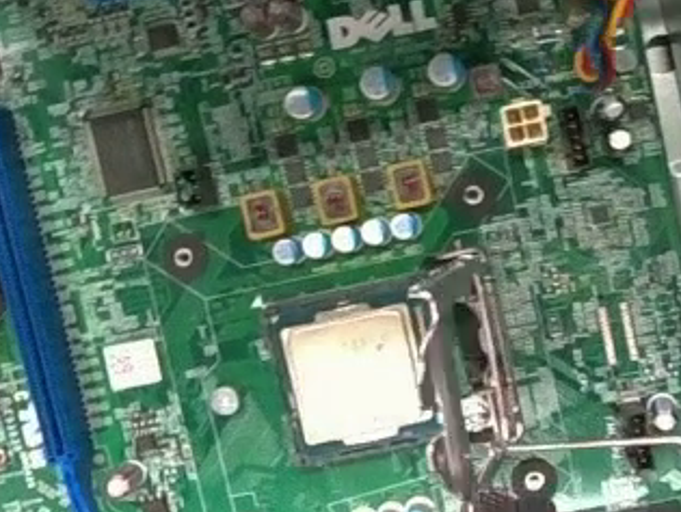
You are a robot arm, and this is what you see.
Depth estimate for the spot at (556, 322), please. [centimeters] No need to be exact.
21cm
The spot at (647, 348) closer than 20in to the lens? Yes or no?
yes
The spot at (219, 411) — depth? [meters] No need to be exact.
0.23m
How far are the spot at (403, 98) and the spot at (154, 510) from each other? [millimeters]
125mm
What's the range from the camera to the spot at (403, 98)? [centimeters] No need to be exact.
22cm
